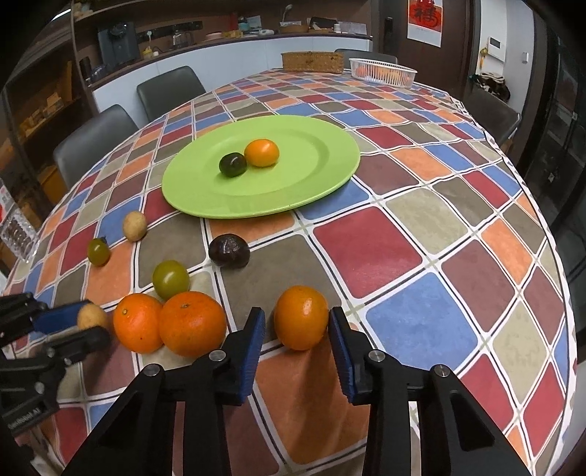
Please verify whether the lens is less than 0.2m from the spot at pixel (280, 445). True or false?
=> True
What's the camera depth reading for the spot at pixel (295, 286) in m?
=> 0.120
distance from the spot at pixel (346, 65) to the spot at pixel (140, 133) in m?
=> 1.051
